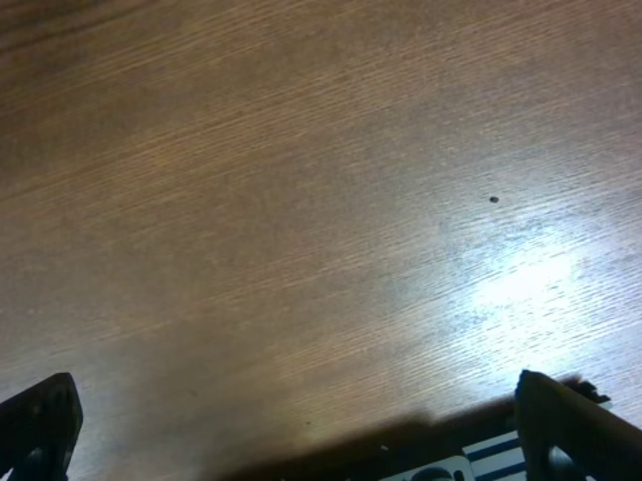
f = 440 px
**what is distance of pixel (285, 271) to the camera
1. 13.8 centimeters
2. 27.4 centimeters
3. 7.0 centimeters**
2

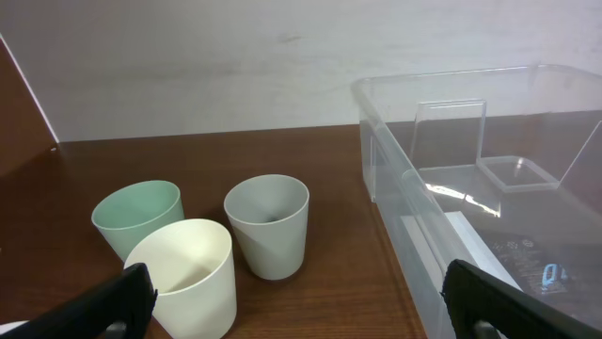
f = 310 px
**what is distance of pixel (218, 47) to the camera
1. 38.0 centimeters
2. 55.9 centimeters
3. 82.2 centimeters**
2

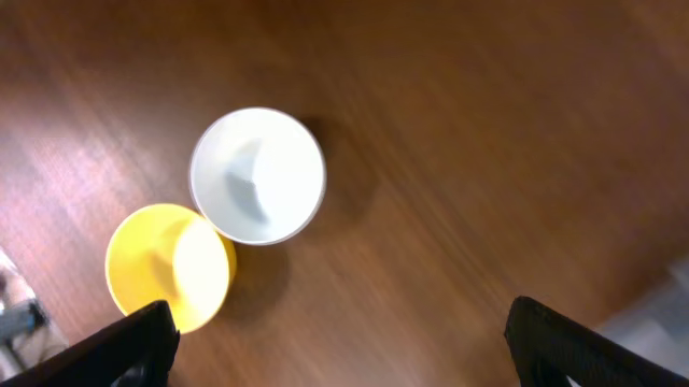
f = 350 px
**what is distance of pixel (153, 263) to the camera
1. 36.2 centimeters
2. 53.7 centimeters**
1

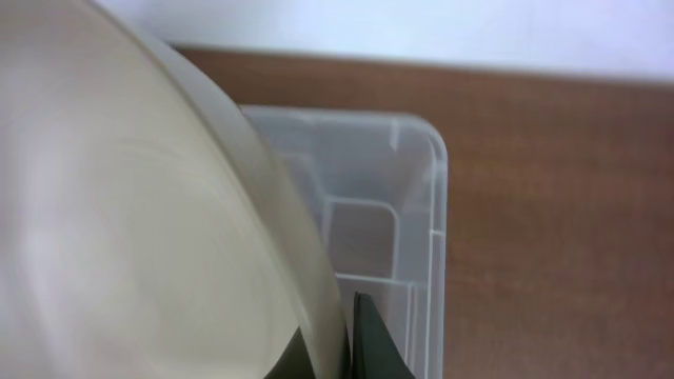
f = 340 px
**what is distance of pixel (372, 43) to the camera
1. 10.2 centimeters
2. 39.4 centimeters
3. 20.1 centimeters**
2

